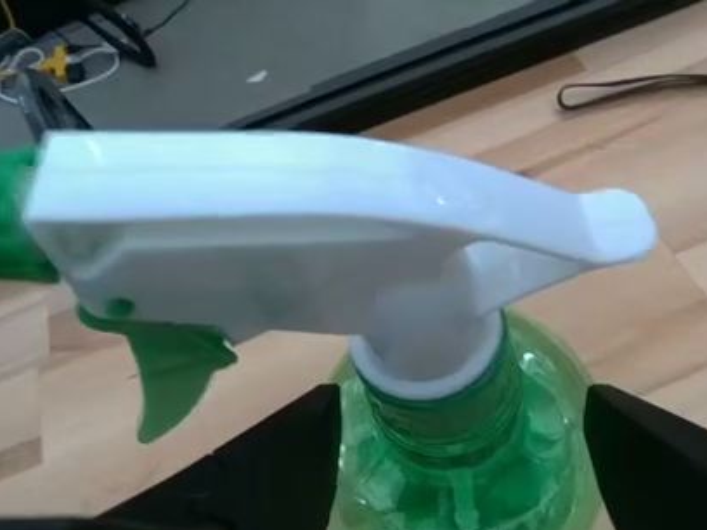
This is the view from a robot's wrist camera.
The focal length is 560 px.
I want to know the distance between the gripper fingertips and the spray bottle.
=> Looks like 6.1 cm.
